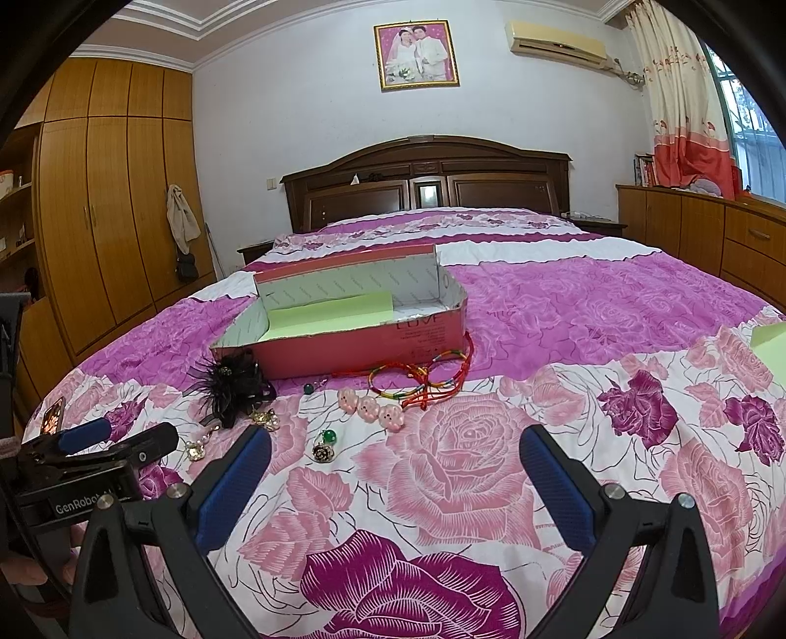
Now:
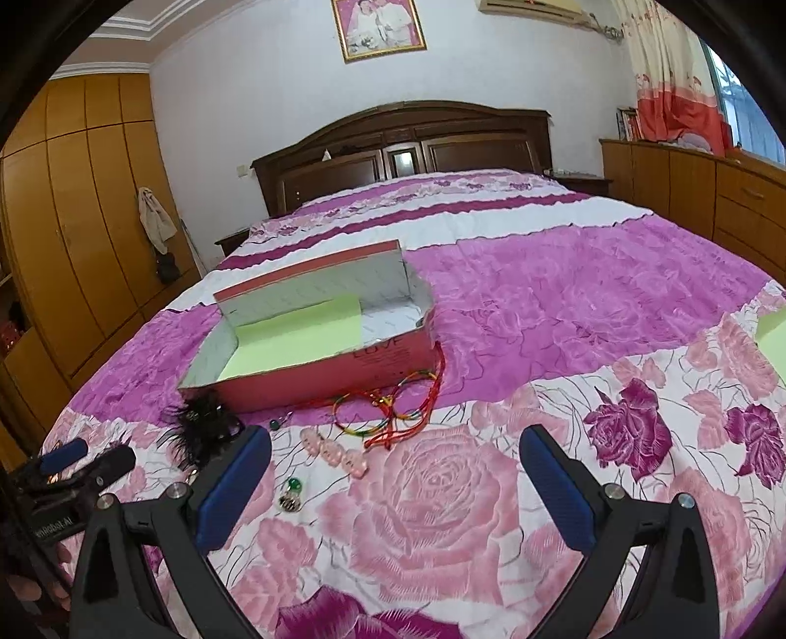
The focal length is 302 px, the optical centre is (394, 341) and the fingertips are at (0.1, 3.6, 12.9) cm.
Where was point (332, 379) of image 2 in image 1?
[371, 351]
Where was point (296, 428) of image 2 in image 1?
[332, 391]
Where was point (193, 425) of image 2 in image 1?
[226, 379]
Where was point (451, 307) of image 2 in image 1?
[477, 307]
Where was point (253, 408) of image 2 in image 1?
[287, 374]
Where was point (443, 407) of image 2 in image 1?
[473, 380]
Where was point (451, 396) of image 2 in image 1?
[481, 372]
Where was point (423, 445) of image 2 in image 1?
[456, 406]
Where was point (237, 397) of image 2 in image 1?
[272, 361]
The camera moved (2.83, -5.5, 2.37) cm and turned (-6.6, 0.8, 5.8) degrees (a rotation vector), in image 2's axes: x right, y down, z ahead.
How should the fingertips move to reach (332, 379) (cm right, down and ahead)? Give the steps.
Same point in image 1: (371, 351)
Lens distortion: small
Without the rotation = (371, 351) rotated by (6.6, -0.8, -5.8) degrees = (366, 319)
Disparity in y = 319 − 379 = -60 px
Pixels from centre = 319 − 341 = -22 px
Depth = (focal length × move down − pixels from centre × move ahead) ÷ disparity = (302 × (-5.5) − (-22) × 2.37) ÷ (-60) = (-1661 − (-52.14)) ÷ (-60) = -1608.86 ÷ (-60) = 26.8 cm
Right of the camera = (x − centre x) × depth ÷ focal length = (332 − 394) × 26.8 ÷ 302 = -5.5 cm
Down from the camera = (y − centre y) × depth ÷ focal length = (379 − 341) × 26.8 ÷ 302 = 3.4 cm
From the fingertips = (right, down, depth) − fingertips = (-5.5, 3.4, 26.8) − (0.1, 3.6, 12.9) = (-5.6, -0.2, 13.9) cm
Is that point where the fingertips would close? no
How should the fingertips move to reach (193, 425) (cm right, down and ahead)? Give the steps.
Same point in image 1: (226, 379)
Lens distortion: too large to triangulate
Depth ≈ 23.1 cm
Right of the camera ≈ -18.9 cm
Down from the camera ≈ 7.9 cm
From the fingertips = (right, down, depth) − fingertips = (-18.9, 7.9, 23.1) − (0.1, 3.6, 12.9) = (-19.0, 4.3, 10.2) cm
Is that point where the fingertips would close? no
